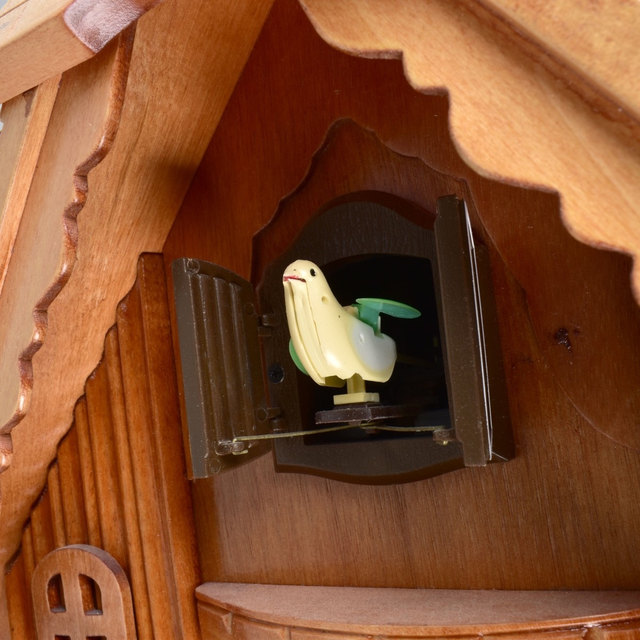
From the lens, the thin metal wire located at (337, 428) is about 31 centimeters away.
The real-world distance between the cuckoo bird figurine located at (338, 334) and the thin metal wire located at (337, 428) is approximately 3 centimeters.
The cuckoo bird figurine located at (338, 334) lies at roughly 30 centimeters from the camera.
The spot at (606, 109) has a depth from the camera of 24 centimeters.
